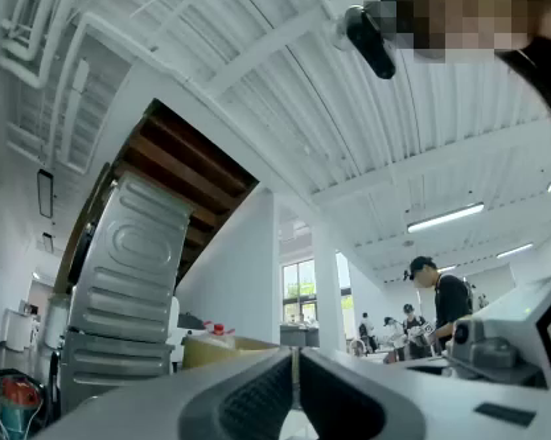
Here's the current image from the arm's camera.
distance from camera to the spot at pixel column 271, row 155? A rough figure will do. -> Around 1.9 metres
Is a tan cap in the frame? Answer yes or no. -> No
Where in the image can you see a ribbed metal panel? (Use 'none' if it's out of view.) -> column 128, row 284
